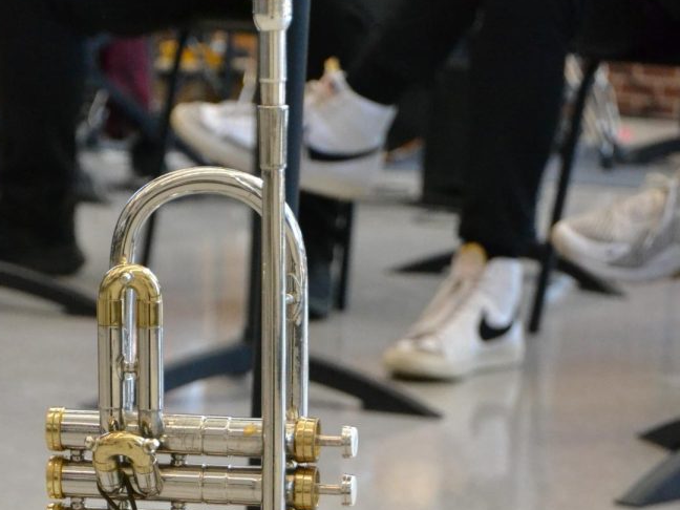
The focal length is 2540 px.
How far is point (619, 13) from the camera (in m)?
2.70
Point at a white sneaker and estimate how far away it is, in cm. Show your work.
Position in the image: (324, 135)
Endpoints: (170, 123), (382, 143)
Apparent span = sqrt((382 - 170)^2 + (143 - 123)^2) = 213 px
Physical span ≈ 23.4 cm
Distance from the camera = focal length * physical span / apparent span = 2540 * 23.4 / 213 = 279.0 cm
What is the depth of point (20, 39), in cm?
314.8
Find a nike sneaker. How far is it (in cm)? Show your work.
Position in the image: (466, 321)
Endpoints: (413, 377), (519, 262)
Apparent span = sqrt((519 - 413)^2 + (377 - 262)^2) = 156 px
Physical span ≈ 17.2 cm
Distance from the camera = focal length * physical span / apparent span = 2540 * 17.2 / 156 = 280.1 cm
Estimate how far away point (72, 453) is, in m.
1.45
